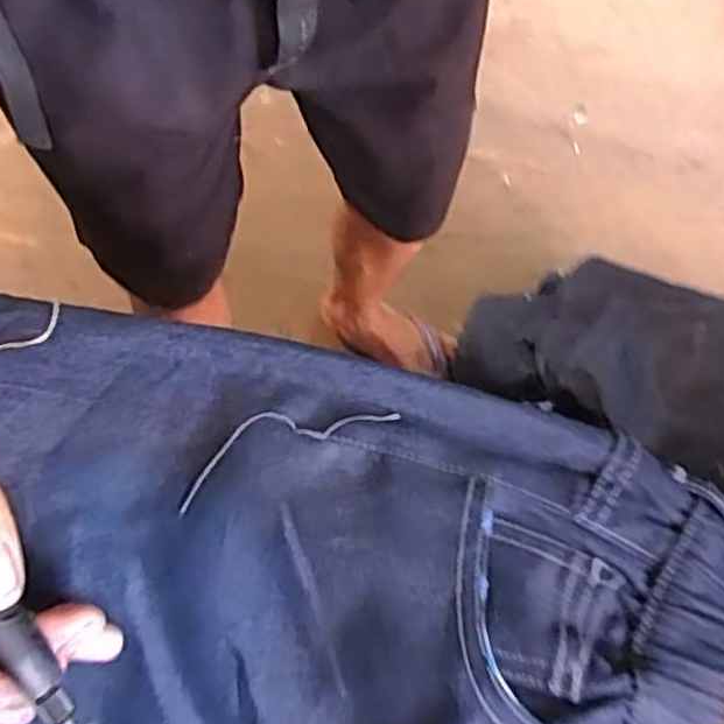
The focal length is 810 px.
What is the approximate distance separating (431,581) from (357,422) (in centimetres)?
6.9

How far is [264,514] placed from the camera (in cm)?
30.7

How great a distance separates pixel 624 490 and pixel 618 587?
37mm

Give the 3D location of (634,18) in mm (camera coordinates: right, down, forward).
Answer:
(539, -670, 1571)

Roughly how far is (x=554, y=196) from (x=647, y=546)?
116.4 cm

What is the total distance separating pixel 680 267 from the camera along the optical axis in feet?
4.30

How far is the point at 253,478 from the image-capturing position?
0.31m

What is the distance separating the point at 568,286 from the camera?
1.23m

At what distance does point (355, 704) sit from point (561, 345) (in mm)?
921

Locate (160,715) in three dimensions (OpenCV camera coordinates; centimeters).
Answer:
(-7.3, 13.0, 30.1)

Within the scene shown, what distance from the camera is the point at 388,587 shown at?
0.29 m

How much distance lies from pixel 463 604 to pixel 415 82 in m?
0.44

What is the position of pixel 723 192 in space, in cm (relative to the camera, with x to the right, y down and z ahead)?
(64.4, -29.7, 141.1)

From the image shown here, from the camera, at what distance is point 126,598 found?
0.31 metres

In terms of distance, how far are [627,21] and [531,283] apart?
2.167 ft

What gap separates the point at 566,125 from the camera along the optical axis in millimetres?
1463

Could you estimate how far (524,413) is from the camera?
32.7 centimetres

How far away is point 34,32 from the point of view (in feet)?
1.65
